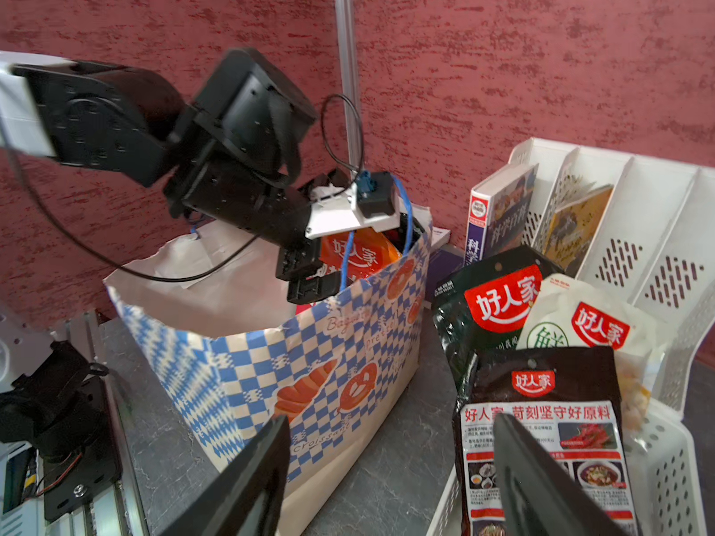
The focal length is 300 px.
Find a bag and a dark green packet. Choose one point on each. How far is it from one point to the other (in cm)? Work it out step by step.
Bag: at (325, 369), depth: about 26.2 cm
Dark green packet: at (486, 296), depth: about 34.2 cm
Difference in the image plane: about 17.4 cm
Depth difference = 34.2 - 26.2 = 8.0 cm
Total distance = sqrt(difference in the image plane^2 + depth difference^2) = sqrt(17.4^2 + 8.0^2) = 19.2 cm
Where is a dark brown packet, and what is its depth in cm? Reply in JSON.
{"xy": [582, 367], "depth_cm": 32.2}
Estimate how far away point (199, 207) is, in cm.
24.3
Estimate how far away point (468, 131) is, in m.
0.664
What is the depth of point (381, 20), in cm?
70.5
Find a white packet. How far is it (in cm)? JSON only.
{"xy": [576, 315], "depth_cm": 35.7}
